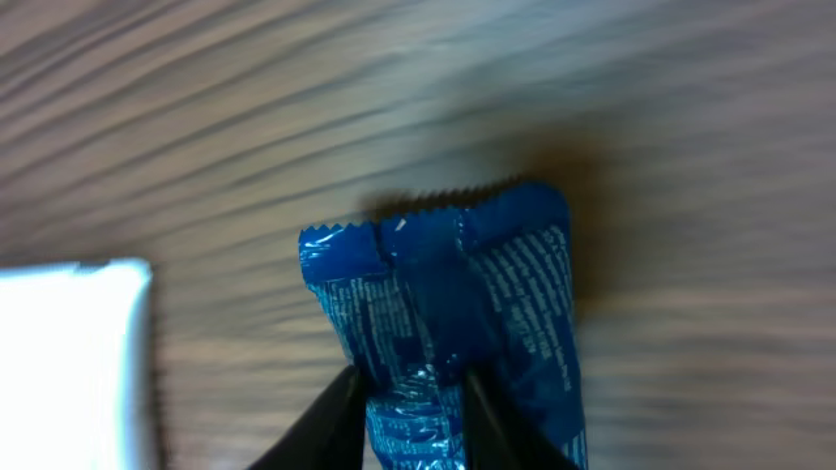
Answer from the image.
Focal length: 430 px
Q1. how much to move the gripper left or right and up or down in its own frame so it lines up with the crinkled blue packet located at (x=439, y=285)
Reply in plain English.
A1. Shift 0.6 centimeters to the right and 2.3 centimeters up.

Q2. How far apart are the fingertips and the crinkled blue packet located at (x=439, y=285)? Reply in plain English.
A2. About 2.5 centimeters straight-line.

